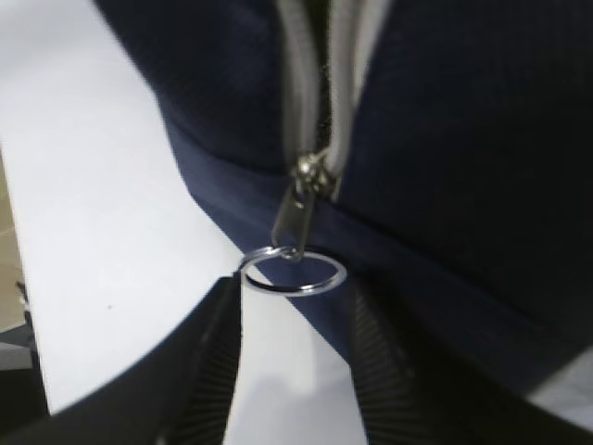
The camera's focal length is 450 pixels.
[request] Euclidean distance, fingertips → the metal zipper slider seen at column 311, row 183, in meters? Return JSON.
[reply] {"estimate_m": 0.042}
